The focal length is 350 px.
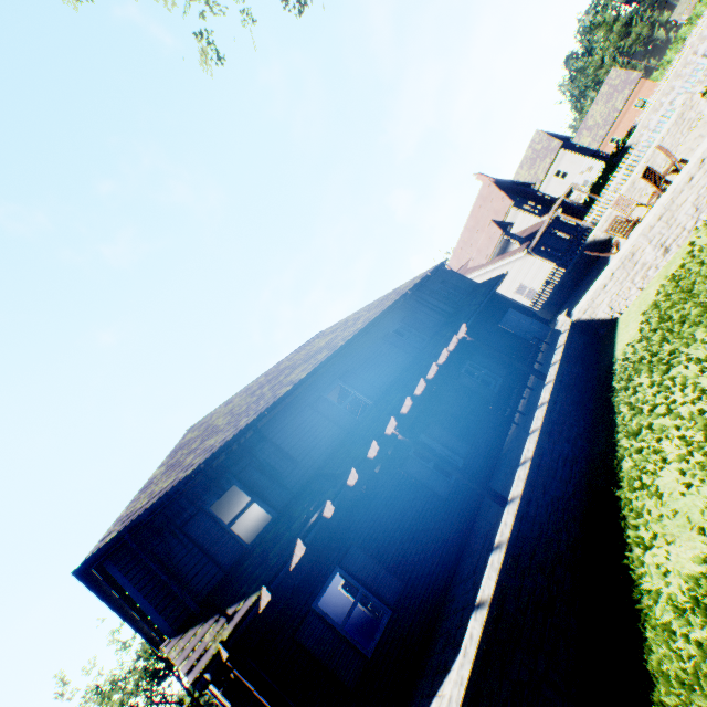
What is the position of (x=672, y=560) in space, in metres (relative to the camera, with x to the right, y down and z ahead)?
(3.27, 2.12, 3.62)

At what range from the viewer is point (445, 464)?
759cm

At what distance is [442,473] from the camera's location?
11.5 metres

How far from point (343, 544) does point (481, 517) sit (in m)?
3.89

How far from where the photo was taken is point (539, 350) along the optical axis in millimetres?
15953

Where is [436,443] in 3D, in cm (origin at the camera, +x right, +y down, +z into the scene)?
(281, 303, 1190)

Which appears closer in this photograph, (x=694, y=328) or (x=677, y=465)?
(x=677, y=465)

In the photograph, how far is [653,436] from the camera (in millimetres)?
4668

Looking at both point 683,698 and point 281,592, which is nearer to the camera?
point 683,698

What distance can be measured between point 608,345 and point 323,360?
8.72 meters

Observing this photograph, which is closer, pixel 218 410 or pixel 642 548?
pixel 642 548

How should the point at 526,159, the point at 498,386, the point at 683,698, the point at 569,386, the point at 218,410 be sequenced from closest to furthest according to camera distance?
the point at 683,698 < the point at 569,386 < the point at 498,386 < the point at 218,410 < the point at 526,159

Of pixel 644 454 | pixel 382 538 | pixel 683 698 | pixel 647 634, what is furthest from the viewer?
pixel 382 538

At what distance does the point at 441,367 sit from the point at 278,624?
7170mm

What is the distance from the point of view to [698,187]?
6953 mm

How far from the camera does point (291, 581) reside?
552 centimetres

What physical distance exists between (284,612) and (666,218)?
38.5ft

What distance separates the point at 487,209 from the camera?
3722 centimetres

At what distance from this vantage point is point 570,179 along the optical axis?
1773 inches

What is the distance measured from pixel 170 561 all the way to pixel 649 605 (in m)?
8.70

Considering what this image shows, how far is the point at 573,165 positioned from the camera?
44.2m

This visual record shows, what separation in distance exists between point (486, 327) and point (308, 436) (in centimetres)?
1113

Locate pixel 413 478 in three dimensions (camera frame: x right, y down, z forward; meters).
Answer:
(1.83, 3.81, 10.74)
